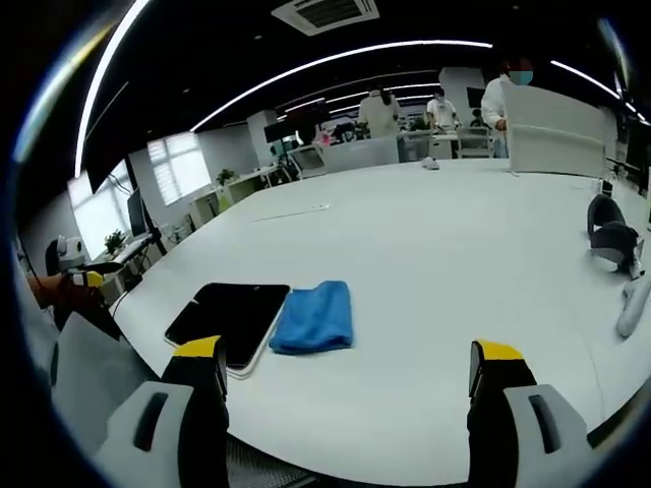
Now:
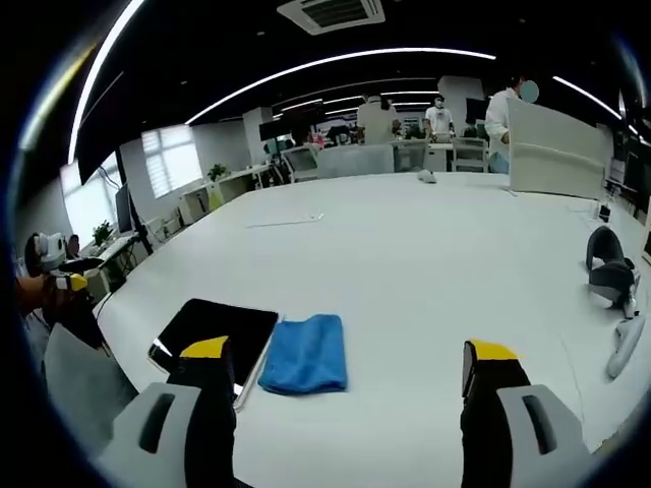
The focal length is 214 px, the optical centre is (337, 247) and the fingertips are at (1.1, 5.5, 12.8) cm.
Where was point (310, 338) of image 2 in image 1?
[318, 301]
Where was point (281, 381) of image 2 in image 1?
[290, 339]
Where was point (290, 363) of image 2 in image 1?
[299, 324]
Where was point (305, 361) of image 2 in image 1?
[313, 321]
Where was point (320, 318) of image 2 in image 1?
[328, 284]
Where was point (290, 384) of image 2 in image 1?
[298, 341]
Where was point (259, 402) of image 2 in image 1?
[269, 364]
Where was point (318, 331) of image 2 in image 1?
[326, 295]
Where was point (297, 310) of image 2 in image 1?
[306, 282]
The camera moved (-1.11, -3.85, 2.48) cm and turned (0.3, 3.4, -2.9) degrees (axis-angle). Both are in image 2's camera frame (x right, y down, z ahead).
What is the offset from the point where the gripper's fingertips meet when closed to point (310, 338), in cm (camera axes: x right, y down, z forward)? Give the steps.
In image 1: (318, 301)
Lens distortion: too large to triangulate
Depth by eye ≈ 23.4 cm
Right of the camera ≈ -3.2 cm
Down from the camera ≈ 10.7 cm
From the fingertips = (right, down, depth) - fingertips = (-3.2, 10.7, 23.4) - (1.1, 5.5, 12.8) = (-4.3, 5.2, 10.6) cm
Between the fingers? no
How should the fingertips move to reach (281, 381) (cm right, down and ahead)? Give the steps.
In image 1: (290, 339)
Lens distortion: too large to triangulate
Depth by eye ≈ 18.6 cm
Right of the camera ≈ -5.9 cm
Down from the camera ≈ 14.1 cm
From the fingertips = (right, down, depth) - fingertips = (-5.9, 14.1, 18.6) - (1.1, 5.5, 12.8) = (-7.0, 8.6, 5.8) cm
Between the fingers? no
